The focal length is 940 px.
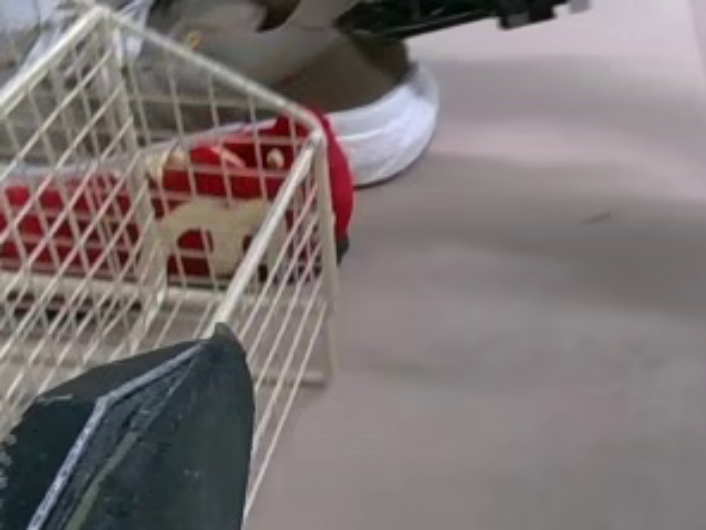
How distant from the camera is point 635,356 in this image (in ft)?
1.19

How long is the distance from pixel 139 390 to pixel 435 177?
0.41 meters

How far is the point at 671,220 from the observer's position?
1.431 feet

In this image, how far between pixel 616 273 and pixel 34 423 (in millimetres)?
363

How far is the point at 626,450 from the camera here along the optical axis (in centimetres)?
32.4

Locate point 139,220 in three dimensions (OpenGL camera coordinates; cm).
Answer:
(-7.9, 1.7, -36.2)

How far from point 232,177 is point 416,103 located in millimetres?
145

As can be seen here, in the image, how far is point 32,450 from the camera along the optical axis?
0.230 ft

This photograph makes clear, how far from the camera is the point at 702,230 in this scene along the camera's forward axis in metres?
0.43

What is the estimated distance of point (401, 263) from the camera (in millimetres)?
427

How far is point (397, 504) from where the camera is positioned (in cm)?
31.4

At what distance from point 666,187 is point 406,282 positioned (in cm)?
14.9

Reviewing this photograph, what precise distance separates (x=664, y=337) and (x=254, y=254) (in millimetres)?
188

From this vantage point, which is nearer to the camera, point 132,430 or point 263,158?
point 132,430

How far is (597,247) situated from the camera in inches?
16.67

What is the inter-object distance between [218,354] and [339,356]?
288 millimetres

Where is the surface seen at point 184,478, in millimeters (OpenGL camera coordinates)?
(-14, -18, -79)

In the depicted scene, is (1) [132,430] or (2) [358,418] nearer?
(1) [132,430]

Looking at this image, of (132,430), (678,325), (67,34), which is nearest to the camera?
(132,430)

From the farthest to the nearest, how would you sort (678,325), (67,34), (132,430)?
(678,325)
(67,34)
(132,430)

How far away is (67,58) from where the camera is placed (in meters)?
0.28

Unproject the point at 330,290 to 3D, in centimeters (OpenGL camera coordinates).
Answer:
(-0.7, -0.9, -34.5)
